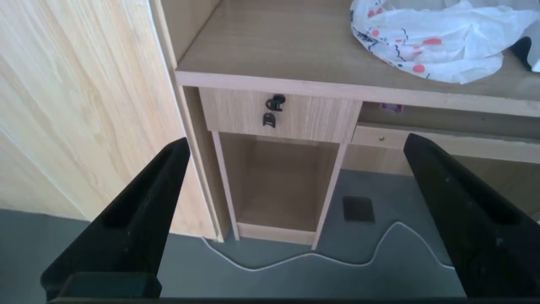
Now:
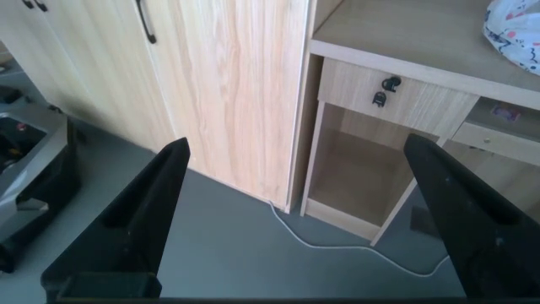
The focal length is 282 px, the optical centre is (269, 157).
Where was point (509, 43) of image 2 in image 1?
[376, 41]
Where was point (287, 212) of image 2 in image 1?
[221, 241]
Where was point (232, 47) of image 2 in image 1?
[89, 92]
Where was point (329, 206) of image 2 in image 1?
[261, 224]
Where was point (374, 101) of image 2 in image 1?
[264, 123]
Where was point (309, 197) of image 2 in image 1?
[238, 221]
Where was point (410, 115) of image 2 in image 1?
[305, 128]
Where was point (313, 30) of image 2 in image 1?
[176, 59]
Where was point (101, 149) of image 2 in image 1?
out of view
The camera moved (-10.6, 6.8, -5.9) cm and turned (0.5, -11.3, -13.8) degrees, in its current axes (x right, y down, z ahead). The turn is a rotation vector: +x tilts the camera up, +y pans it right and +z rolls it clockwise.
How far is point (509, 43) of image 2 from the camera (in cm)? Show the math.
Match in image 1: (376, 41)
Lens distortion: small
Corrected for the turn = (376, 41) rotated by (-0.5, 11.3, 13.8) degrees = (473, 70)
Parallax in x = 473 − 509 = -36 px
Pixels from centre = 473 − 269 = 204 px
Depth = (focal length × move right − pixels from centre × move ahead) ÷ parallax = (282 × (-10.6) − 204 × (-5.9)) ÷ (-36) = (-2989.2 − (-1203.6)) ÷ (-36) = -1785.6 ÷ (-36) = 49.6 cm
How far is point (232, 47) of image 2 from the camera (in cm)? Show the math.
Match in image 1: (89, 92)
Lens distortion: small
Corrected for the turn = (89, 92) rotated by (-0.5, 11.3, 13.8) degrees = (177, 69)
Parallax in x = 177 − 232 = -55 px
Pixels from centre = 177 − 269 = -92 px
Depth = (focal length × move right − pixels from centre × move ahead) ÷ parallax = (282 × (-10.6) − (-92) × (-5.9)) ÷ (-55) = (-2989.2 − 542.8) ÷ (-55) = -3532 ÷ (-55) = 64.2 cm
